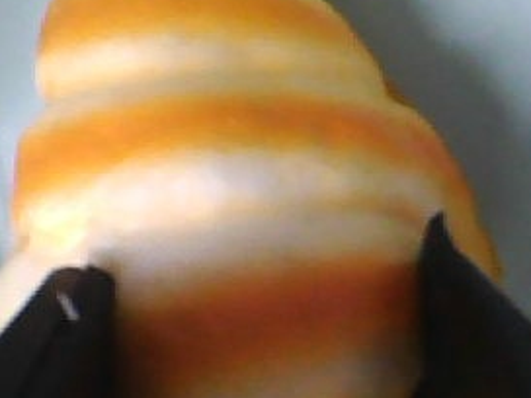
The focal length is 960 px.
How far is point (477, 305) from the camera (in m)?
0.098
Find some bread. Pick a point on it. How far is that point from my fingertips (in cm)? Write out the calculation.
Where the fingertips would meet: at (266, 336), depth ≈ 11.7 cm
Bread: at (223, 155), depth ≈ 11.4 cm
Forward = object depth - fingertip depth = 11.4 - 11.7 = -0.3 cm
Right of the fingertips ≈ -0.5 cm
Down from the fingertips ≈ -2.2 cm
Total distance = √(forward² + right² + down²) = √((-0.3)² + (-0.5)² + (-2.2)²) = 2.3 cm
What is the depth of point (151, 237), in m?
0.112
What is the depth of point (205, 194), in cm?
11.2
